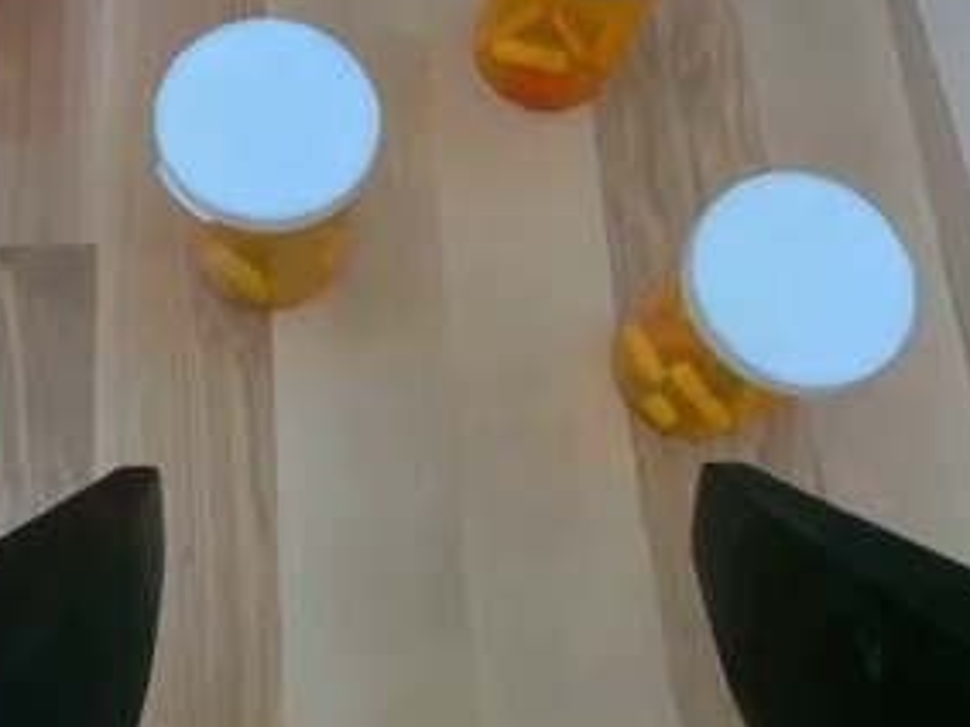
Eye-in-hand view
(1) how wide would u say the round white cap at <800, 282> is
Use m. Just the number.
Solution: 0.044
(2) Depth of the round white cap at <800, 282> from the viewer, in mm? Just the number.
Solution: 215
